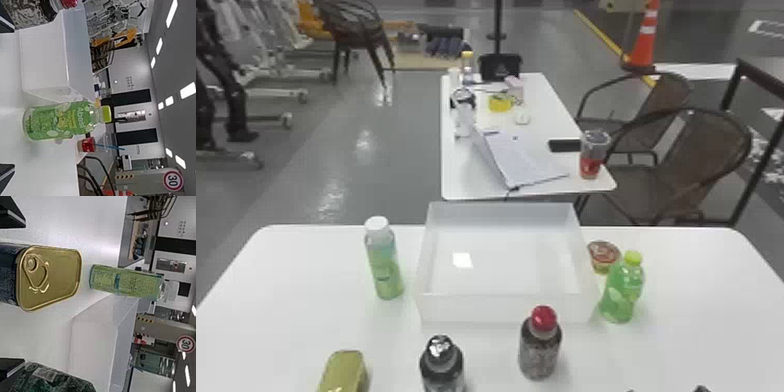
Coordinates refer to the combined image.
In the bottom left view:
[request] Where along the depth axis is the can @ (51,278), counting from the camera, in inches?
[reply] Close to 6.9 inches.
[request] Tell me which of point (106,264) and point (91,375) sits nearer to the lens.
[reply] The nearer one is point (91,375).
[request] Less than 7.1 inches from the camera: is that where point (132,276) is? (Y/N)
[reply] N
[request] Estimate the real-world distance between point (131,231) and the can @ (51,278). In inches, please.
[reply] approx 172.4 inches
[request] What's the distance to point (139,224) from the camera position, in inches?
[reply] 181.4 inches or so.
